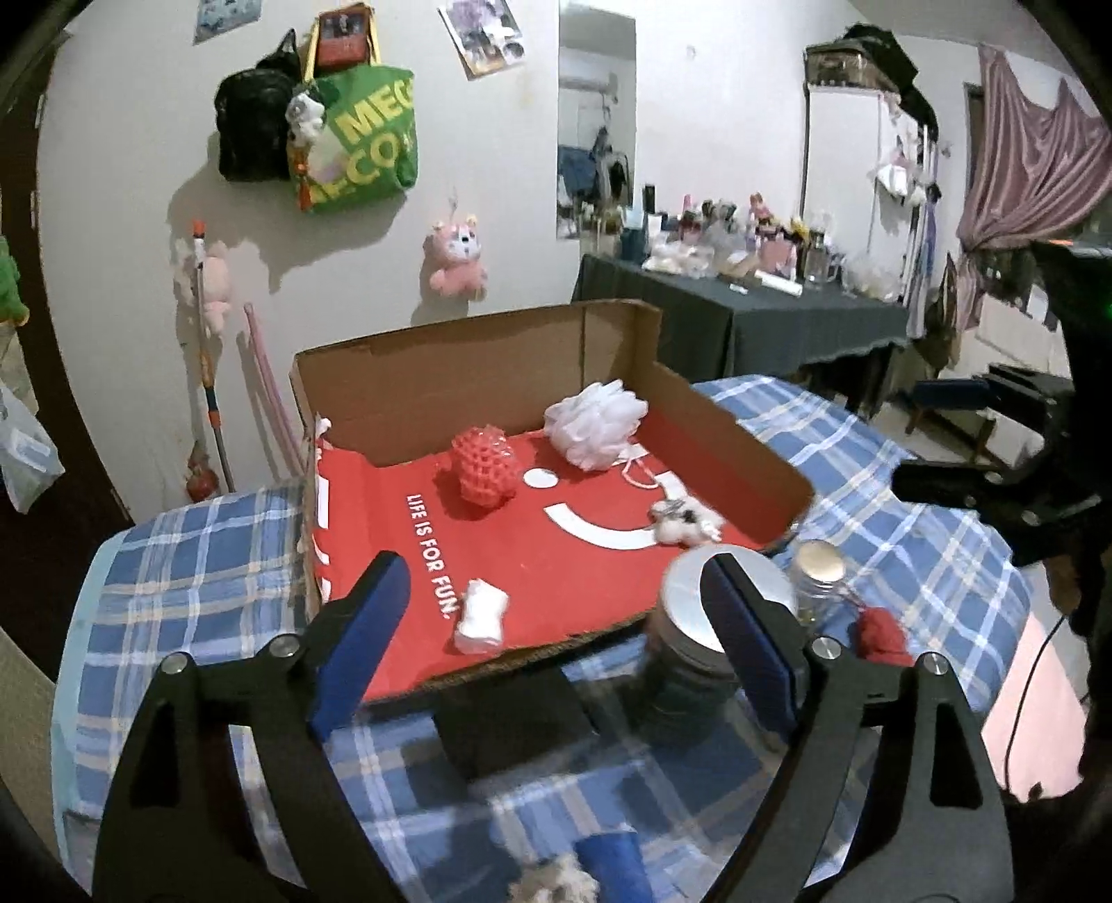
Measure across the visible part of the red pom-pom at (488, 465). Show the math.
Real span ≈ 5.1 cm
Edge pixels: (456, 475), (516, 457)
Apparent span = √((516 − 456)² + (475 − 457)²) = 63 px
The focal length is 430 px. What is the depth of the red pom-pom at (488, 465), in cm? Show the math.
Distance from the camera = focal length × real span ÷ apparent span = 430 × 5.1 ÷ 63 = 34.8 cm
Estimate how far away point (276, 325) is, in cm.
101.6
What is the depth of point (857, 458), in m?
0.435
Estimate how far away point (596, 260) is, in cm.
126.9
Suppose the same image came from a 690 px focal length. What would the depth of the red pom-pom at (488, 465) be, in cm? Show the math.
Distance from the camera = focal length × real span ÷ apparent span = 690 × 5.1 ÷ 63 = 55.9 cm
